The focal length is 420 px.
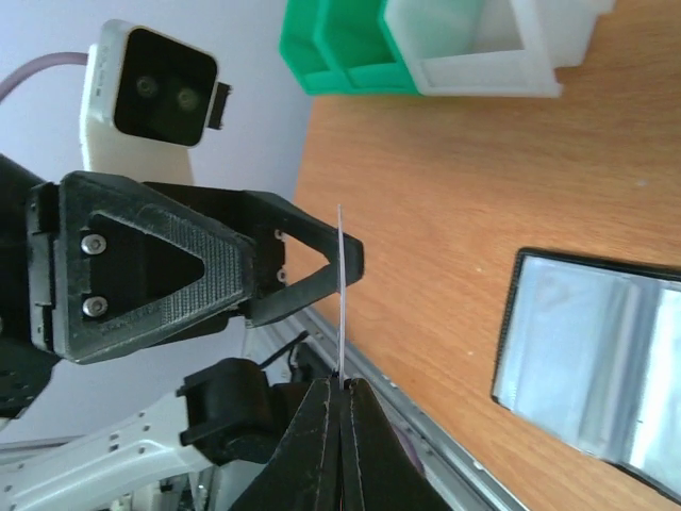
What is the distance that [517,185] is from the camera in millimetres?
281

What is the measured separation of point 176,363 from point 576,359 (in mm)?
635

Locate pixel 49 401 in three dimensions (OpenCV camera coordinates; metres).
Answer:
(-0.438, 0.227, 0.629)

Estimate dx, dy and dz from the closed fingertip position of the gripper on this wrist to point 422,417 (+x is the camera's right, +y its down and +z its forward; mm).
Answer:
(70, 103, 251)

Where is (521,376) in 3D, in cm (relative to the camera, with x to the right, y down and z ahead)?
(11.2, 7.5, 25.2)

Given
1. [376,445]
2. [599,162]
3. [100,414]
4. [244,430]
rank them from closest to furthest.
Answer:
1. [376,445]
2. [599,162]
3. [244,430]
4. [100,414]

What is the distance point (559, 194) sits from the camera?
0.834 ft

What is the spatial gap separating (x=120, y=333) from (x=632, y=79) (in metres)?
0.274

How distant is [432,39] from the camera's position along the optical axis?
307 millimetres

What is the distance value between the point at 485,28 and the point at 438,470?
0.341 m

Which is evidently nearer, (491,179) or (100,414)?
(491,179)

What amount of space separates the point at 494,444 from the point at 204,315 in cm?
23.9

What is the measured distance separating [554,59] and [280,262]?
189 millimetres

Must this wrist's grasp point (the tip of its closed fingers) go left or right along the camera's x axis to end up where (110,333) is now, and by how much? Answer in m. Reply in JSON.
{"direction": "left", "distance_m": 0.074}

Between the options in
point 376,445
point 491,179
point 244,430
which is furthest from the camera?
point 244,430

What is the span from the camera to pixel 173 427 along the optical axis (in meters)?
0.359

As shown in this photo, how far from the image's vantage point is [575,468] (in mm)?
231

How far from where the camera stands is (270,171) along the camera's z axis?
2.189 feet

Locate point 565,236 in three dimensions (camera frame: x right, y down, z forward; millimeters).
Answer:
(136, -9, 248)

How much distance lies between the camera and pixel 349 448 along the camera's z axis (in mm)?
65

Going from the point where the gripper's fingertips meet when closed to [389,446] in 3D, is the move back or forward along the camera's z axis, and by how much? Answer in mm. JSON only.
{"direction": "back", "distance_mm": 32}

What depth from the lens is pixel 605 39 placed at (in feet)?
0.779

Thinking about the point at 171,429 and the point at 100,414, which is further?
the point at 100,414

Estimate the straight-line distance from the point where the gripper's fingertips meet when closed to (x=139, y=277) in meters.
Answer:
0.092

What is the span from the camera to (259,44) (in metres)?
0.602

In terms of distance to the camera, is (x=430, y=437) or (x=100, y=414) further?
(x=100, y=414)

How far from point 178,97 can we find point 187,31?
0.465 metres
